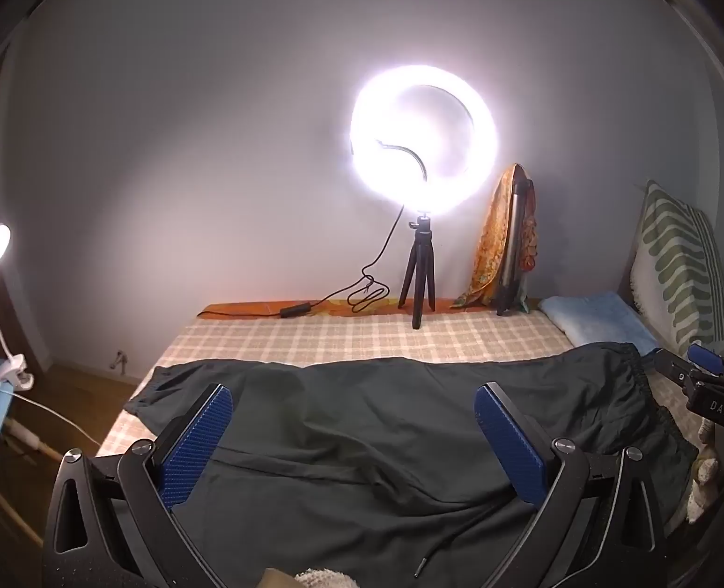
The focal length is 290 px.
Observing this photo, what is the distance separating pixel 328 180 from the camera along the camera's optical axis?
528mm

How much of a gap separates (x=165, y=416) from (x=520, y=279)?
71.9 cm

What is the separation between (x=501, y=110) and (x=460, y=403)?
562 millimetres

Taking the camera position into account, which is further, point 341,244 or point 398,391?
point 341,244

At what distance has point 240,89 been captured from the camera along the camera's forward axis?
43.1cm

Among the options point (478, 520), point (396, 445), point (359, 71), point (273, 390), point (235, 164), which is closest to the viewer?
point (478, 520)

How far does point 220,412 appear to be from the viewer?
91mm

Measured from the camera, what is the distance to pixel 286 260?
1.963ft

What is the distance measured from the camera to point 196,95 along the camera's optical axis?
425 millimetres

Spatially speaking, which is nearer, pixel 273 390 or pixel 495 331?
pixel 273 390

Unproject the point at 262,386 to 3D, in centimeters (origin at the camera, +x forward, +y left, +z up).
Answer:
(38.0, 14.3, -13.3)

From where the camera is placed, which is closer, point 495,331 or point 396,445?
point 396,445

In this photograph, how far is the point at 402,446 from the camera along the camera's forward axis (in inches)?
11.81

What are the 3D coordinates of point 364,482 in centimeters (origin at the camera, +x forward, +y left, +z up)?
(25.5, -0.4, -19.7)

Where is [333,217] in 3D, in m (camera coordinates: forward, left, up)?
(0.560, 0.056, 0.153)

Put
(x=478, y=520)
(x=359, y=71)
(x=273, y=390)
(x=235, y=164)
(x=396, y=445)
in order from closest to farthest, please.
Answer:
(x=478, y=520), (x=396, y=445), (x=273, y=390), (x=359, y=71), (x=235, y=164)

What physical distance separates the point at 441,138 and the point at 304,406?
1.579 ft

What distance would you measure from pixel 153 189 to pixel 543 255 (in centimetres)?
95.3

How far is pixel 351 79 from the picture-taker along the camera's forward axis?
436 mm

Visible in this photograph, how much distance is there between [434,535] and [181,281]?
28.38 inches

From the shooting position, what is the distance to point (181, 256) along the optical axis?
1.931ft

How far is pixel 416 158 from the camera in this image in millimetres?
449

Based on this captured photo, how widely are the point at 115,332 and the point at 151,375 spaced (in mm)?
532
